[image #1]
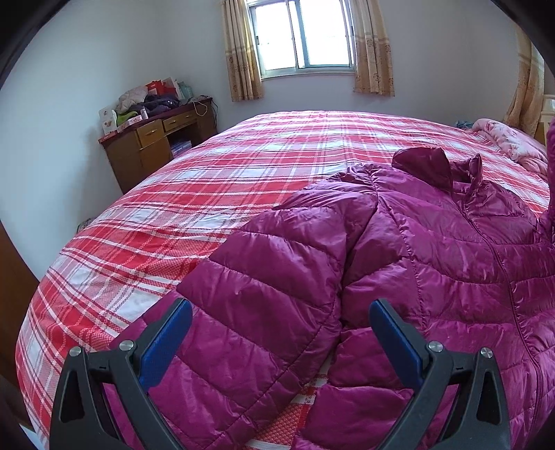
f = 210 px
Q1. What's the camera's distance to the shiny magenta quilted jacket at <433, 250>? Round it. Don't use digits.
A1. six inches

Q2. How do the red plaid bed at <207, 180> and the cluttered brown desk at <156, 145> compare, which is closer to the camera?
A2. the red plaid bed

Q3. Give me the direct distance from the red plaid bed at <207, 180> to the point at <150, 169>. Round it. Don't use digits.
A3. fifty-four inches

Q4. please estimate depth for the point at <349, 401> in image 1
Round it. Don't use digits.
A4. four inches

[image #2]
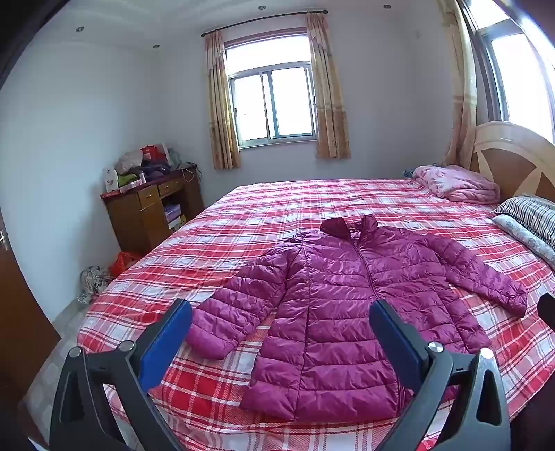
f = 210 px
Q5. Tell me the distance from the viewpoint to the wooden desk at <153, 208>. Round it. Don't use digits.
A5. sixty-nine inches

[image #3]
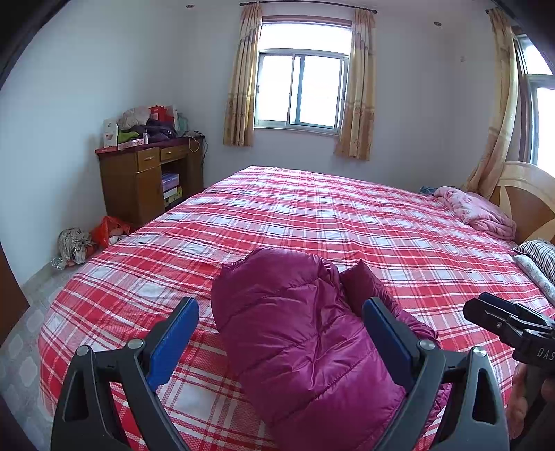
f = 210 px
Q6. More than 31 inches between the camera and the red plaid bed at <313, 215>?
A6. no

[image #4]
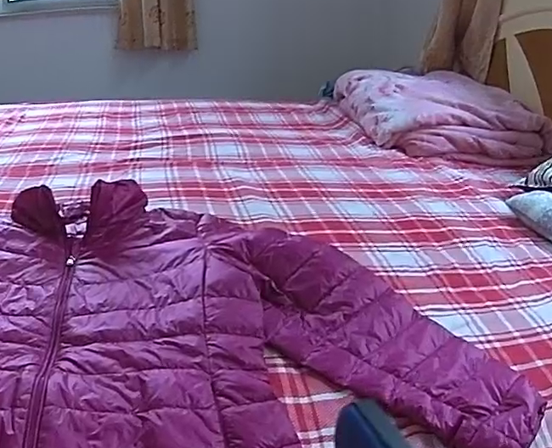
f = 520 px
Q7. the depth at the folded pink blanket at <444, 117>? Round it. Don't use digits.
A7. forty-seven inches

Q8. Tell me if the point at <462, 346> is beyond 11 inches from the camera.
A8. yes

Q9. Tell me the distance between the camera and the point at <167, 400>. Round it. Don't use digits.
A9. fifteen inches

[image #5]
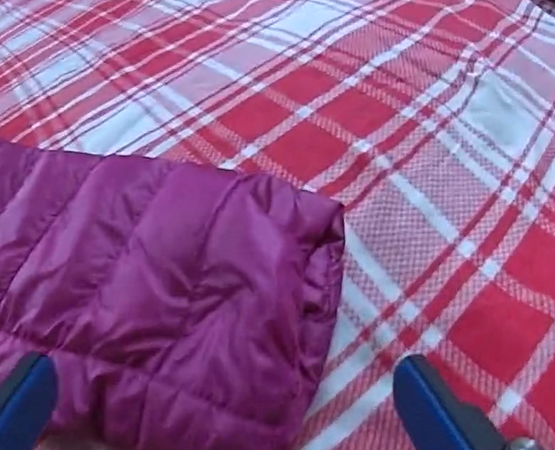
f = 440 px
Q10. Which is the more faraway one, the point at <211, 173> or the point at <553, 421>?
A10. the point at <211, 173>

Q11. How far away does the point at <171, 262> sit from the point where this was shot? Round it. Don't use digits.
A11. six inches

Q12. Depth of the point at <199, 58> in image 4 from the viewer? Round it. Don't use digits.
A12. ninety-two inches

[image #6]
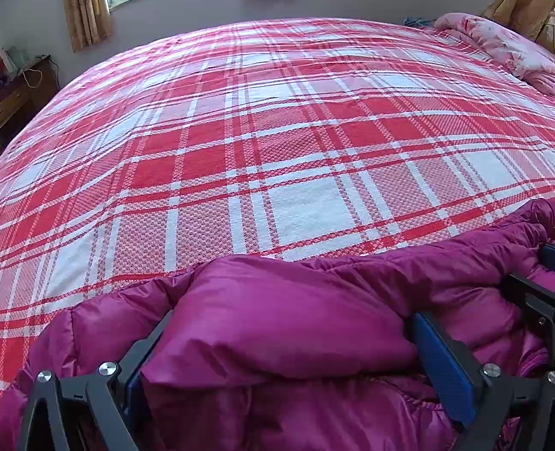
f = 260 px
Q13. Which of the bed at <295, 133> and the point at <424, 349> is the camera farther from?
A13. the bed at <295, 133>

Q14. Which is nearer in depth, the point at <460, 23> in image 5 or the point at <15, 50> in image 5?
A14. the point at <460, 23> in image 5

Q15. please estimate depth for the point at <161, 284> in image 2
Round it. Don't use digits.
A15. twenty-one inches

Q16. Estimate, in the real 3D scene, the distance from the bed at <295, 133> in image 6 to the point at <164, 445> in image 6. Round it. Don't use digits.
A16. eight inches

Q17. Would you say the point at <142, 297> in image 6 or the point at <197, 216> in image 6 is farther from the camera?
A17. the point at <197, 216> in image 6

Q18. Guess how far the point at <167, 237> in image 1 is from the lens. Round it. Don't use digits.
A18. eleven inches

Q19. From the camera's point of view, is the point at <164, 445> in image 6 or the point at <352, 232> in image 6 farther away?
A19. the point at <352, 232> in image 6

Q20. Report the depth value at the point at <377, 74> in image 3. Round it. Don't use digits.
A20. sixty-three inches

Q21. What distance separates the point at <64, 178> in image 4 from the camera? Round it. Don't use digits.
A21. thirty-five inches

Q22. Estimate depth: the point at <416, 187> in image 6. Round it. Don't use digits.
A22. six inches

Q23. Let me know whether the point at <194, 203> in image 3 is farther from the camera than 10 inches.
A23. yes

